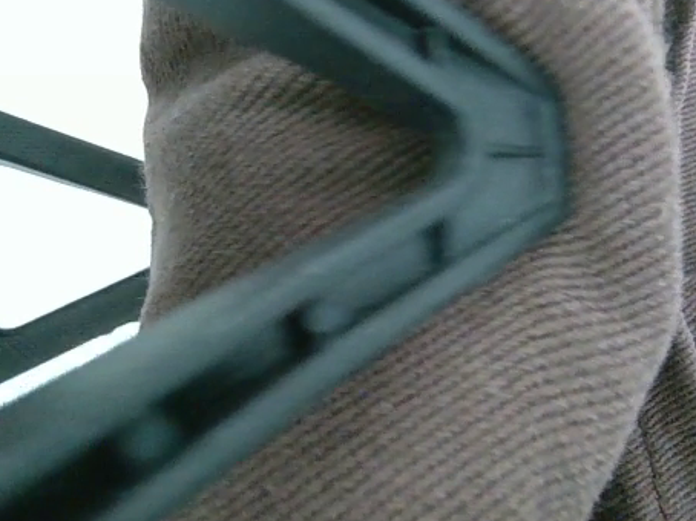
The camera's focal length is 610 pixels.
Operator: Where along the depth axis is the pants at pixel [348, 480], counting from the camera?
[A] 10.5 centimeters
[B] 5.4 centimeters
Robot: [B] 5.4 centimeters
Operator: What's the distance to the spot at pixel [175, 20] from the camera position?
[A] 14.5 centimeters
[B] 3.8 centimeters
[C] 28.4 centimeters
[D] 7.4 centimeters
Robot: [D] 7.4 centimeters
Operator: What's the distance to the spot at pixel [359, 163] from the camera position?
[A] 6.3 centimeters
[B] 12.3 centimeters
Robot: [A] 6.3 centimeters
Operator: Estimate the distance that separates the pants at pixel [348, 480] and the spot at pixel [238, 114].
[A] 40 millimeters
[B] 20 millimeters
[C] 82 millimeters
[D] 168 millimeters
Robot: [A] 40 millimeters
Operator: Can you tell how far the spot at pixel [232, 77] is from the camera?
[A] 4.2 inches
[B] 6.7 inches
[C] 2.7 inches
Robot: [C] 2.7 inches
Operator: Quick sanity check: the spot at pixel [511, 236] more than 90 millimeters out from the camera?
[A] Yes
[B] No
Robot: [B] No
